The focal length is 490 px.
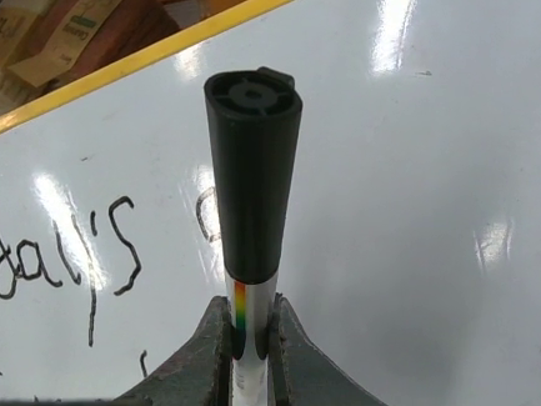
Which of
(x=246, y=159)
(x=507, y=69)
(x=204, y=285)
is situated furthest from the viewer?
(x=204, y=285)

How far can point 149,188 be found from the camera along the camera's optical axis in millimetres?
190

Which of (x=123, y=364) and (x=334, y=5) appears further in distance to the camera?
(x=123, y=364)

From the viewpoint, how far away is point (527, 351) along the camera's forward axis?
0.556 ft

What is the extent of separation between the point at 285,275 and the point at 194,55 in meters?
0.086

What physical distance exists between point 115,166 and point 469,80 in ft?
0.426

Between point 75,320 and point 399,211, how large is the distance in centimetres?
14.5

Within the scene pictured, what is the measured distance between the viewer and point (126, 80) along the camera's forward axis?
0.184m

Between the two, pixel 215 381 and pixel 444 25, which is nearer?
pixel 215 381

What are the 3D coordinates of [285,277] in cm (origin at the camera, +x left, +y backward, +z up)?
(-0.6, -18.6, -2.9)

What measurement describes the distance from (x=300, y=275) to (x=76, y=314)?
0.101 metres

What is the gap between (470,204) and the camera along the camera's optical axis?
0.164m

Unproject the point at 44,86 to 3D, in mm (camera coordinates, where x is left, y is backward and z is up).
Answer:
(260, -569, 133)

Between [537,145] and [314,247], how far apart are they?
8.1cm

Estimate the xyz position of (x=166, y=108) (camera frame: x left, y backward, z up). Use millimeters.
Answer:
(38, -182, 35)

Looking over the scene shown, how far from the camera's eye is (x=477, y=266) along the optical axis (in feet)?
0.555

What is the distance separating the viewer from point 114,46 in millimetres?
436

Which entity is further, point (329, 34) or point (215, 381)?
point (329, 34)

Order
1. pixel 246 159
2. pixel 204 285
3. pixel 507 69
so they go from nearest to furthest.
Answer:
pixel 246 159 → pixel 507 69 → pixel 204 285

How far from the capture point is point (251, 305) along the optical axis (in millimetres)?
103

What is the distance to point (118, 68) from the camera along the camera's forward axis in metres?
0.184

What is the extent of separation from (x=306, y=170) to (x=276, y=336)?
7.9 centimetres

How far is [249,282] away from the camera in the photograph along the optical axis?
0.095 meters
